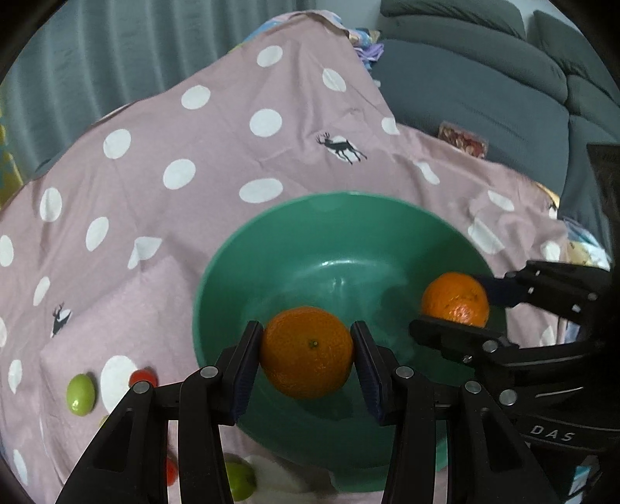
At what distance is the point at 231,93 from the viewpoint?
407 millimetres

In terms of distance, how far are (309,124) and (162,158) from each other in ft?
1.010

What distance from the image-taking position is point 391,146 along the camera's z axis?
1.526 feet

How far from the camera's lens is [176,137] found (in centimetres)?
38.7

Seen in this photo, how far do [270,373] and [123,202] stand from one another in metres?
0.444

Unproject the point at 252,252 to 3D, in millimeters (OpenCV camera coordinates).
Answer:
(-46, -10, 192)

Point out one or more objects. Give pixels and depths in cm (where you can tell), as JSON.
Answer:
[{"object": "pink cloth", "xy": [174, 127], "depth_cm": 38.3}, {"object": "grey sofa", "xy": [484, 76]}, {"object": "green bowl", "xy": [294, 240], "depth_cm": 21.6}]

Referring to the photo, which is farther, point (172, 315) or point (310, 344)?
point (172, 315)

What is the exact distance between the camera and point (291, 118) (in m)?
0.425

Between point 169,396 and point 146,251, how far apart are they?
266mm

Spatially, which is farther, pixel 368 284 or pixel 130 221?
pixel 130 221

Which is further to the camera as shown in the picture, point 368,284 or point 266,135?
point 266,135

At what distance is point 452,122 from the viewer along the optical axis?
1.349ft

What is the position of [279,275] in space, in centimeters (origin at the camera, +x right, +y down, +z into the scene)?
(-2.6, 1.0, 22.1)

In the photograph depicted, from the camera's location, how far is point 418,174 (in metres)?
0.372

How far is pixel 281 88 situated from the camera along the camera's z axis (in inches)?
16.18

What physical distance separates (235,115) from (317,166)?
8.73 inches

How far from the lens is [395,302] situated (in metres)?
0.212
